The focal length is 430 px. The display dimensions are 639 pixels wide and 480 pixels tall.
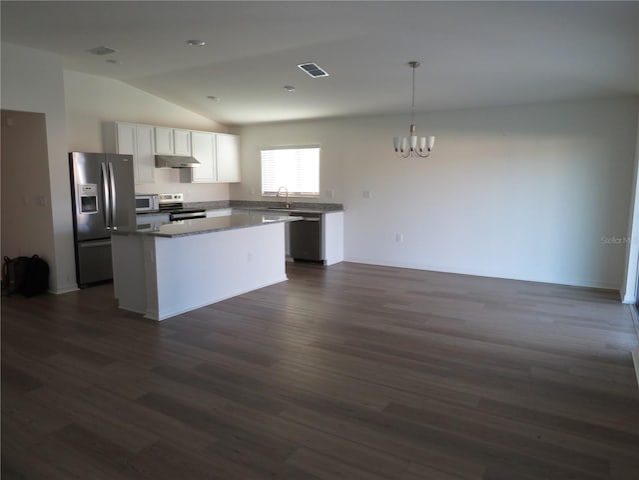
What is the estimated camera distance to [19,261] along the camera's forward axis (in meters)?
5.43

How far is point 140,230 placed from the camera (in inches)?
178

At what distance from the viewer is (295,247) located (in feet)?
25.1

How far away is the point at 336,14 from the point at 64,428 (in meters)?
3.71

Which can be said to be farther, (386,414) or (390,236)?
(390,236)

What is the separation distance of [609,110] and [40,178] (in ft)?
24.0

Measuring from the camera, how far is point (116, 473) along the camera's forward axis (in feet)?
7.02

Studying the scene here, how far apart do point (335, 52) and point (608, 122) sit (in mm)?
3699

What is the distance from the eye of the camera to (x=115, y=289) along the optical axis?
4.86 m

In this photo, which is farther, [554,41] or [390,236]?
[390,236]

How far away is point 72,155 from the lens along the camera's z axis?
17.9 ft

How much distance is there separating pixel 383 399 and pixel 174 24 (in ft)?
12.5

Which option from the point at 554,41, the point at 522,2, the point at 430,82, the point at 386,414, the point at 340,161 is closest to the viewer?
the point at 386,414

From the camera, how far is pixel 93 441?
7.88 feet

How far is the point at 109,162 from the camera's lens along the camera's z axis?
19.0 feet

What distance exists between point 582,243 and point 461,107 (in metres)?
2.55

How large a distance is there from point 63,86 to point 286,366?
4.55 meters

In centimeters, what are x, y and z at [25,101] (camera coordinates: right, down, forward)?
(-341, -161, 495)

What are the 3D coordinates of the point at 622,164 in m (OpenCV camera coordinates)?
(3.89, -0.97, 5.48)

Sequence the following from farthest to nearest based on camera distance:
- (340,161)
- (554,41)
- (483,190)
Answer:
(340,161) → (483,190) → (554,41)

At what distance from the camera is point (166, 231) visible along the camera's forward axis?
4.45m

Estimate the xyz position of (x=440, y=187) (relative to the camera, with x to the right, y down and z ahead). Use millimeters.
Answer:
(1913, -827, 6727)

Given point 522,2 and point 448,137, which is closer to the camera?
point 522,2
